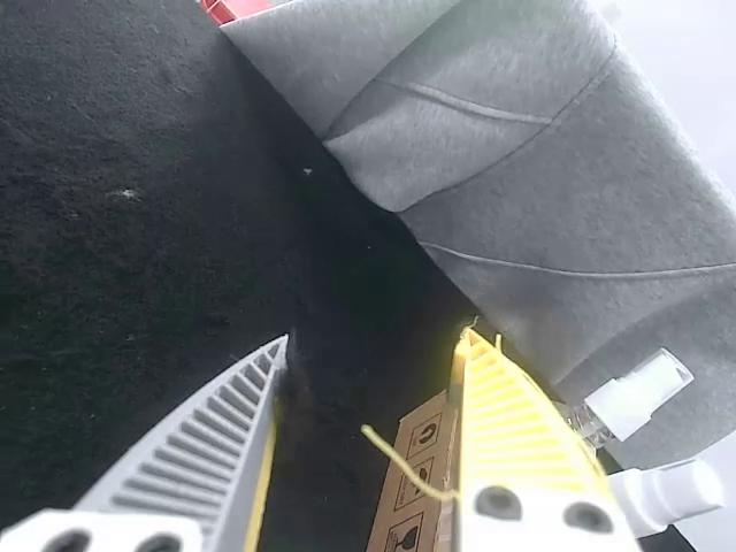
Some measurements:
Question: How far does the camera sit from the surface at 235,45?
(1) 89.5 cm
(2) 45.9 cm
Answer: (2) 45.9 cm

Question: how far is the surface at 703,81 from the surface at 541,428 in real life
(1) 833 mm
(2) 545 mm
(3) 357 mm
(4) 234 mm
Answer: (1) 833 mm

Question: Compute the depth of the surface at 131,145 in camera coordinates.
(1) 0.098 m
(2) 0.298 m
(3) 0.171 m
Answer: (2) 0.298 m

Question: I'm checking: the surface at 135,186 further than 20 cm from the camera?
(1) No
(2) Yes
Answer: (2) Yes

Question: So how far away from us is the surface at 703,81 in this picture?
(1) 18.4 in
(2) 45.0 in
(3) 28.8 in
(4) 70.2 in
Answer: (3) 28.8 in

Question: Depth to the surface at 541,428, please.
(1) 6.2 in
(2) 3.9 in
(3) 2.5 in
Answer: (2) 3.9 in

